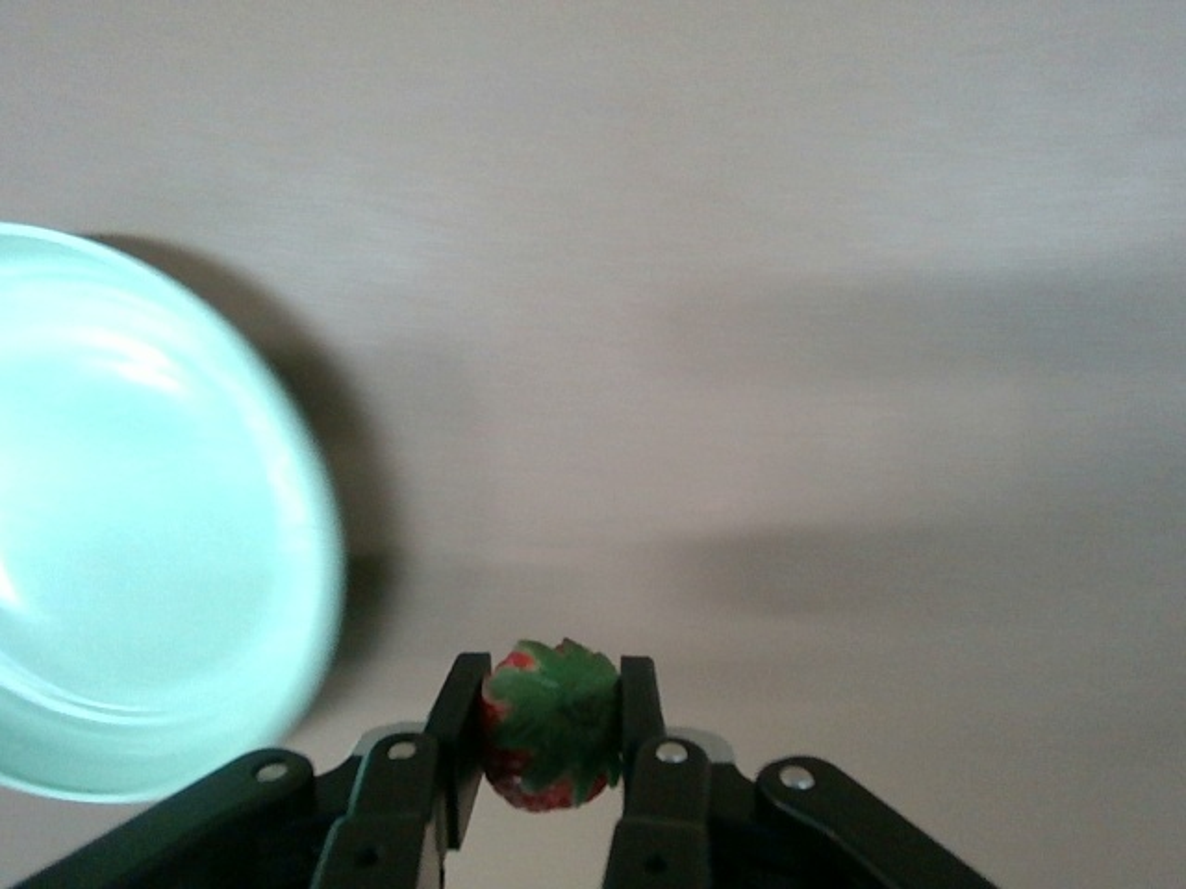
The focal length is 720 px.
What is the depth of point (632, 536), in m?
0.247
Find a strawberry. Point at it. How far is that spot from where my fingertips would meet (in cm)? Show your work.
Where the fingertips would meet: pixel (553, 723), depth ~ 16.4 cm
Strawberry: pixel (549, 721), depth ~ 13.1 cm
Ahead = object depth - fingertip depth = 13.1 - 16.4 = -3.3 cm
Right of the fingertips ~ 0.1 cm
Down from the fingertips ~ -1.3 cm
Total distance = sqrt(ahead**2 + right**2 + down**2) = sqrt((-3.3)**2 + 0.1**2 + (-1.3)**2) = 3.5 cm
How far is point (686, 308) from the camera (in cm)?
23.0
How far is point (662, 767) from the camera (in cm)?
11.4
